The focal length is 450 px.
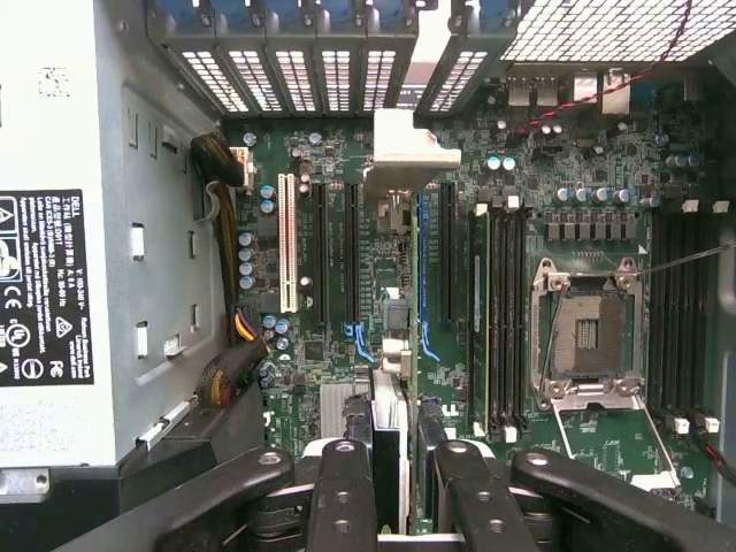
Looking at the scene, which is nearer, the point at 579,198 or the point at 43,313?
the point at 43,313

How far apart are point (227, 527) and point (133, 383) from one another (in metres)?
0.097

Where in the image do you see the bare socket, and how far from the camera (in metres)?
[590,334], 0.303 metres

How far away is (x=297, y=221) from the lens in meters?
0.289

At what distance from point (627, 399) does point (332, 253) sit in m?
0.217

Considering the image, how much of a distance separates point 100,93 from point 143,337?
0.088m

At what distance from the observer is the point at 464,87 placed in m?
0.242

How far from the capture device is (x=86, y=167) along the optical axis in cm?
14.6

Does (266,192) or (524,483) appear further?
(266,192)

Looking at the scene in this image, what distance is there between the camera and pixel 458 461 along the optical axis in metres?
0.105

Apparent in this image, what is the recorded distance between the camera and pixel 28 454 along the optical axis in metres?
0.151

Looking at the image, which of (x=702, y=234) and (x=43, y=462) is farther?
(x=702, y=234)

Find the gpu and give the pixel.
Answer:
(391, 380)

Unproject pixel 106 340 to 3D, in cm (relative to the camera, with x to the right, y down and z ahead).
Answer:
(-8.7, 2.0, 15.0)

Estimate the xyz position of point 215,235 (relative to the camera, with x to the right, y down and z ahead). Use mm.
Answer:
(-92, -28, 276)

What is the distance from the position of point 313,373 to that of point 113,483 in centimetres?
15.7

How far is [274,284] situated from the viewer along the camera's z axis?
294 mm

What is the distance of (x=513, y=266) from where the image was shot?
29.6cm

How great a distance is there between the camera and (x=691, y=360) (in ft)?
1.002
